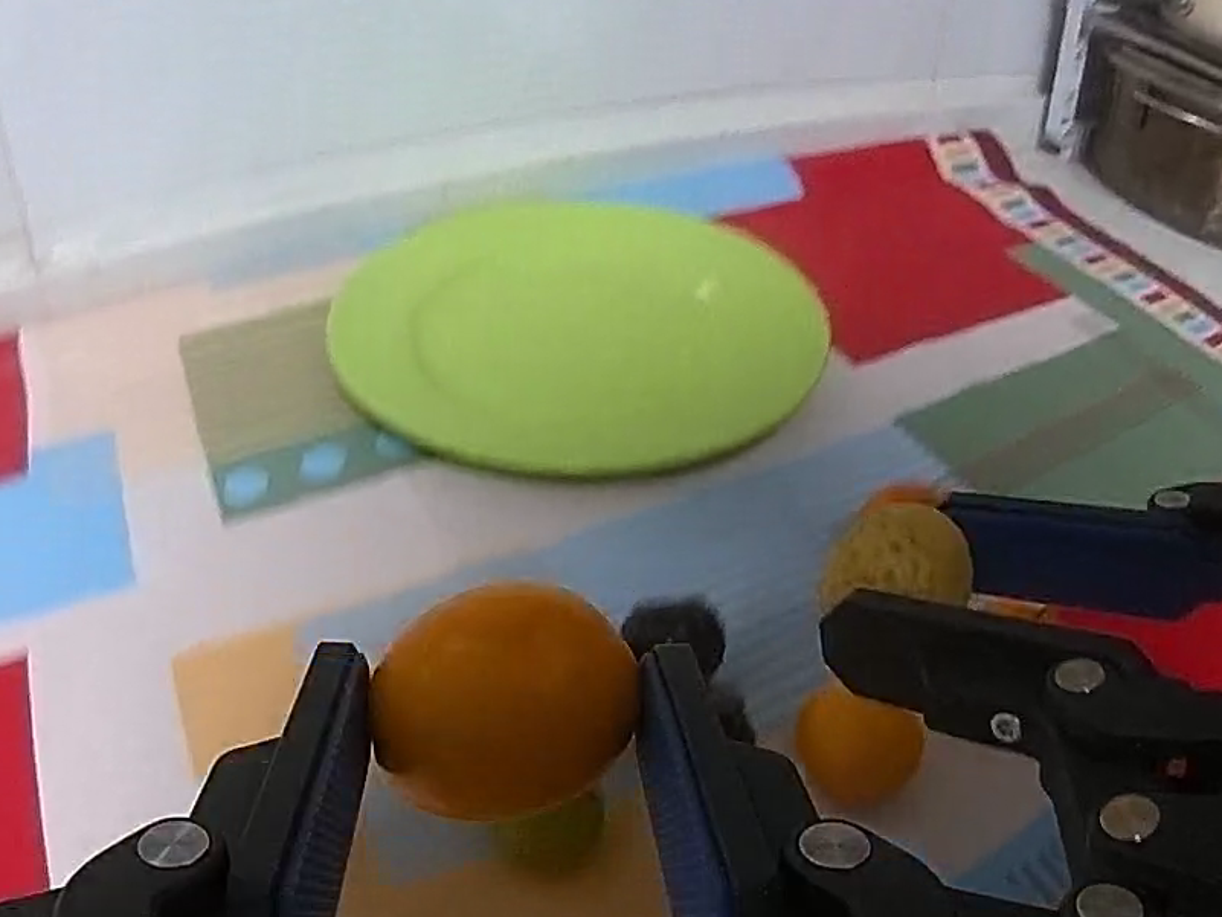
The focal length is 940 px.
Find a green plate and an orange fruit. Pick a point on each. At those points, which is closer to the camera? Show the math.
Green plate: pixel (525, 336), depth ≈ 41.6 cm
Orange fruit: pixel (499, 707), depth ≈ 10.6 cm
Comparison: 10.6 < 41.6
Closer: orange fruit
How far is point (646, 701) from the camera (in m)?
0.112
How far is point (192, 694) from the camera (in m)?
0.271
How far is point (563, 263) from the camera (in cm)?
46.3
